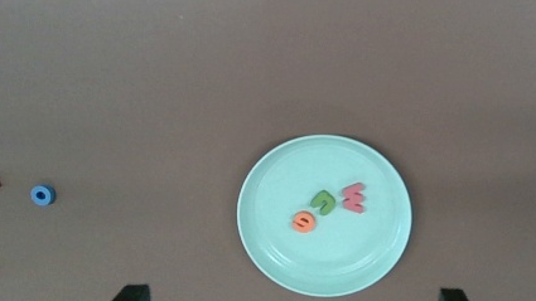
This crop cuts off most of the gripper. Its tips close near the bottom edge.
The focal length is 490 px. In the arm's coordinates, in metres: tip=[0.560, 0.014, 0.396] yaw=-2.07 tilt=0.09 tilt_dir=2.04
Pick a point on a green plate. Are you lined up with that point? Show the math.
Green plate: at (341, 263)
Spot straight below the gripper: (335, 108)
Error right in the picture: about 0.005 m
Error up in the picture: about -0.189 m
Picture right, in the arm's axes = (cos(yaw), sin(yaw)) = (cos(-2.07), sin(-2.07)) = (-0.479, -0.878)
Picture up, in the arm's axes = (-sin(yaw), cos(yaw)) = (0.878, -0.479)
Move = error right * picture right + error up * picture up = 0.005 * (-0.479, -0.878) + (-0.189) * (0.878, -0.479) = (-0.168, 0.086) m
Goal = tip + move = (0.560, 0.014) + (-0.168, 0.086) = (0.392, 0.100) m
Length of the move = sqrt((-0.168)^2 + 0.086^2) = 0.189 m
Lined up (within 0.02 m)? 0.189 >= 0.02, so no
